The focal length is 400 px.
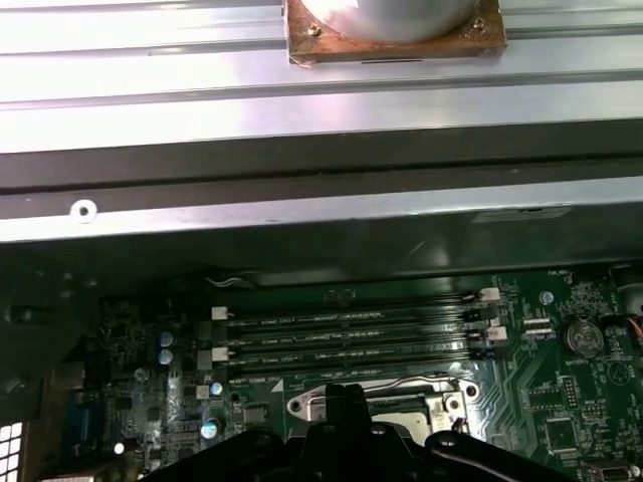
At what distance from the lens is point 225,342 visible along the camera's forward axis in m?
0.202

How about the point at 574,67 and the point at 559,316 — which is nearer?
the point at 559,316

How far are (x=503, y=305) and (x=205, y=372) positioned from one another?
17.1 centimetres

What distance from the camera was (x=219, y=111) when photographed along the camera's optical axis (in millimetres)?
276

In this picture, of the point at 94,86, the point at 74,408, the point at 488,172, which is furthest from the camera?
the point at 94,86

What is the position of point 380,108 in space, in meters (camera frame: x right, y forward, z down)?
(0.041, 0.279, -0.096)

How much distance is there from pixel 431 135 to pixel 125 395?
0.681 feet

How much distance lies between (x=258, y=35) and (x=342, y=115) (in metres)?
0.090

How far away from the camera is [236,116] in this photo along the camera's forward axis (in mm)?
275

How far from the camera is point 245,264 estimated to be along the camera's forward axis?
0.179 meters

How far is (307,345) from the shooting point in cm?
21.7

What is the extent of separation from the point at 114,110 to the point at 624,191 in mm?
295

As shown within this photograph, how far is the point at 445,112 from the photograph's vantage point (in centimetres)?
27.8

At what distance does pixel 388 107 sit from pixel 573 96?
13.4 centimetres

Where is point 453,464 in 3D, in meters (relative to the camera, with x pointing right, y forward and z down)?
(0.032, 0.097, 0.054)

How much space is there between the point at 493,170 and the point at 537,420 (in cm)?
18.7

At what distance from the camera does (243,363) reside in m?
0.212

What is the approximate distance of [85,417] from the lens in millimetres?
201

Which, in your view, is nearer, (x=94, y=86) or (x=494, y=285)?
(x=494, y=285)

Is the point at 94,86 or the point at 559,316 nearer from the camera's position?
the point at 559,316

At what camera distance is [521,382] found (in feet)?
0.707

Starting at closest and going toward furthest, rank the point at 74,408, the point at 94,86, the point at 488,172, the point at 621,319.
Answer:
the point at 488,172, the point at 74,408, the point at 621,319, the point at 94,86

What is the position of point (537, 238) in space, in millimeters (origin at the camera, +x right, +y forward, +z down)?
(89, 162, -3)
